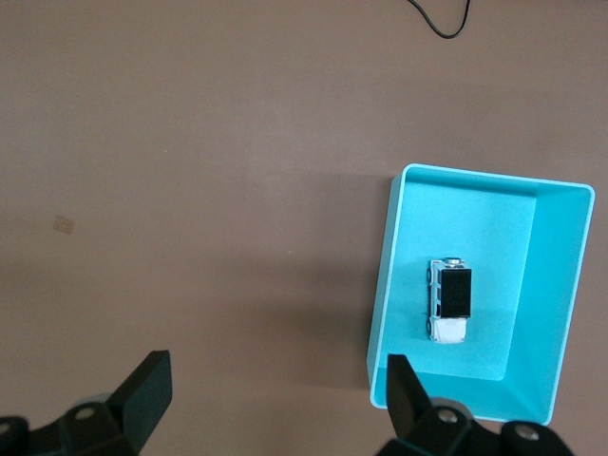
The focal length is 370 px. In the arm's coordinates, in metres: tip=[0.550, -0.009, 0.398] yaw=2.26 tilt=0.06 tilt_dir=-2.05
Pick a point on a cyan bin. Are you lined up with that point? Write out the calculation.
Cyan bin: pixel (383, 285)
Where the gripper would land: (303, 252)
Error right in the image ~ 0.111 m
Error up in the image ~ -0.040 m
Image right, in the arm's axes = (cos(yaw), sin(yaw)) = (cos(2.26), sin(2.26)) = (-0.636, 0.772)
Image up, in the arm's axes = (-sin(yaw), cos(yaw)) = (-0.772, -0.636)
Move = error right * image right + error up * image up = 0.111 * (-0.636, 0.772) + (-0.040) * (-0.772, -0.636) = (-0.040, 0.111) m
Target = tip + move = (0.550, -0.009) + (-0.040, 0.111) = (0.510, 0.102) m
Distance to move = sqrt((-0.040)**2 + 0.111**2) = 0.118 m
Lined up (within 0.02 m)? 0.118 >= 0.02, so no
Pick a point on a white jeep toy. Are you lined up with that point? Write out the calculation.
White jeep toy: pixel (450, 299)
Where the gripper would land: (303, 252)
Error right in the image ~ 0.207 m
Error up in the image ~ -0.063 m
Image right, in the arm's axes = (cos(yaw), sin(yaw)) = (cos(2.26), sin(2.26)) = (-0.636, 0.772)
Image up, in the arm's axes = (-sin(yaw), cos(yaw)) = (-0.772, -0.636)
Move = error right * image right + error up * image up = 0.207 * (-0.636, 0.772) + (-0.063) * (-0.772, -0.636) = (-0.083, 0.200) m
Target = tip + move = (0.550, -0.009) + (-0.083, 0.200) = (0.467, 0.191) m
Distance to move = sqrt((-0.083)**2 + 0.200**2) = 0.217 m
Lined up (within 0.02 m)? 0.217 >= 0.02, so no
